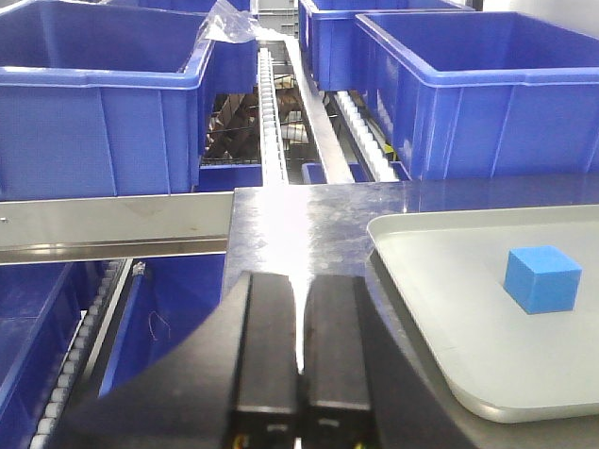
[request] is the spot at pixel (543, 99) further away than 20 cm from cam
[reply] Yes
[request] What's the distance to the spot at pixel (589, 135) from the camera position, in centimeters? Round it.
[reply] 63 cm
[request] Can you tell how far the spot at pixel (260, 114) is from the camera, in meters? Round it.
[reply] 0.93 m
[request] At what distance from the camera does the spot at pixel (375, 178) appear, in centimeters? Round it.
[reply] 69 cm
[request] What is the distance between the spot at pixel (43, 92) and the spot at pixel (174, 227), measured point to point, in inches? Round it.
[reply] 9 in
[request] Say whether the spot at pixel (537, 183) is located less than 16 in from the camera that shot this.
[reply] No
